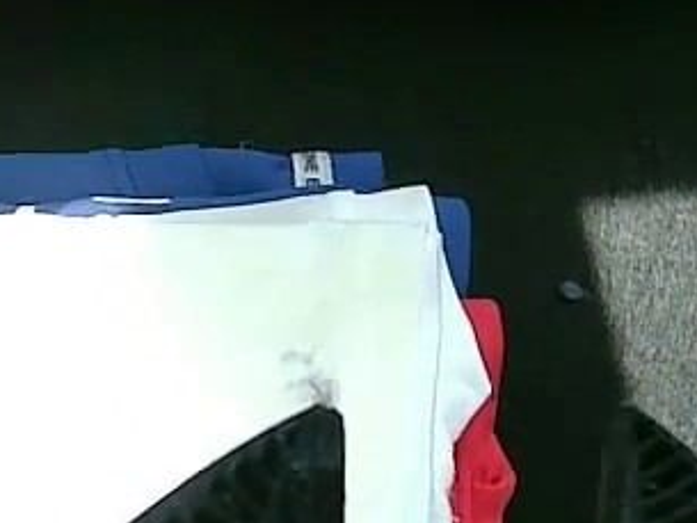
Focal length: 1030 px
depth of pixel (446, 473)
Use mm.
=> approx. 233 millimetres
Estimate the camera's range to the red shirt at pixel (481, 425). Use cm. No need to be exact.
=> approx. 25 centimetres
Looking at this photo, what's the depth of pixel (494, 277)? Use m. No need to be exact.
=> approx. 0.32 metres
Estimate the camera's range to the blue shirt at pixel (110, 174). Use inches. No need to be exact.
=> approx. 11 inches
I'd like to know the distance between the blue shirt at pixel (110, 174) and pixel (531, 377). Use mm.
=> approx. 137 millimetres
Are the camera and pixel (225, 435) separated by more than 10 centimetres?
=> yep
